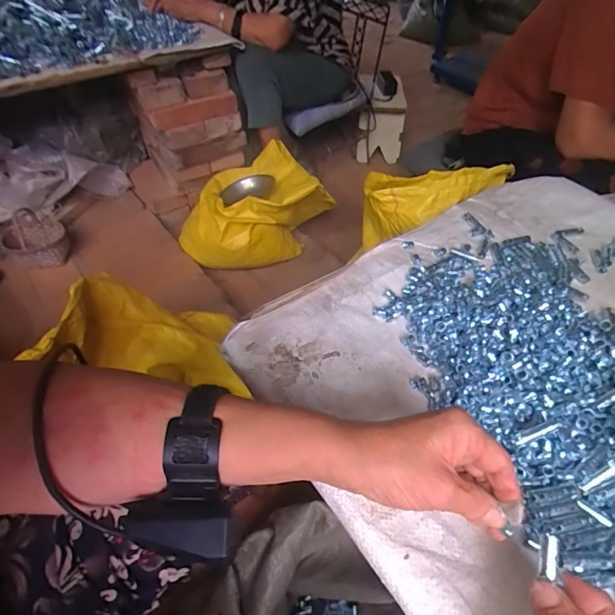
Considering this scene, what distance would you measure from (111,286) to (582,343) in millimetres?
615

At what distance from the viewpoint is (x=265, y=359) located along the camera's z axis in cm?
43.6

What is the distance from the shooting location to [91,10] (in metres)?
1.119

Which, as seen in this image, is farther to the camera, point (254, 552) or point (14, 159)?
point (14, 159)

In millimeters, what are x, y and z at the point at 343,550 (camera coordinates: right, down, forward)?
(50, 332, 569)

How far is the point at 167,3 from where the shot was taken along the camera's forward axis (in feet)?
3.913

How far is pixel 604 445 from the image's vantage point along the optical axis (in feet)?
1.204

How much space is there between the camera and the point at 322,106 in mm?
1501

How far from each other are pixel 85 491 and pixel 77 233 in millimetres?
1241

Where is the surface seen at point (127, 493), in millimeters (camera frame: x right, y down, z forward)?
(-122, 126, 282)

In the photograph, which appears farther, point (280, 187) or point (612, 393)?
point (280, 187)

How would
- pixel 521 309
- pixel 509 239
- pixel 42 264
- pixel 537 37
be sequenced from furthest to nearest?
pixel 42 264 → pixel 537 37 → pixel 509 239 → pixel 521 309

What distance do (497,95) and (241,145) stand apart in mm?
736

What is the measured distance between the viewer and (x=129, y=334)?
0.615m

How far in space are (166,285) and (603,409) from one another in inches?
42.75

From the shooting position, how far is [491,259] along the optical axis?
1.832 ft

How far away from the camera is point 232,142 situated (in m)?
1.289

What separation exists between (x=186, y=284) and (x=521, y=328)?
96.9 centimetres

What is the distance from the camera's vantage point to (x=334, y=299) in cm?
50.5

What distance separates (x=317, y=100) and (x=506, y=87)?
66.3 centimetres

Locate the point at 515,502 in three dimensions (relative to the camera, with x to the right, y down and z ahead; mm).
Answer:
(136, 127, 271)

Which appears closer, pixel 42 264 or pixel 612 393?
pixel 612 393

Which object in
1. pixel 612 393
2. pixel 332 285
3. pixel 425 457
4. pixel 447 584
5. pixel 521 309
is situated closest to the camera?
pixel 425 457
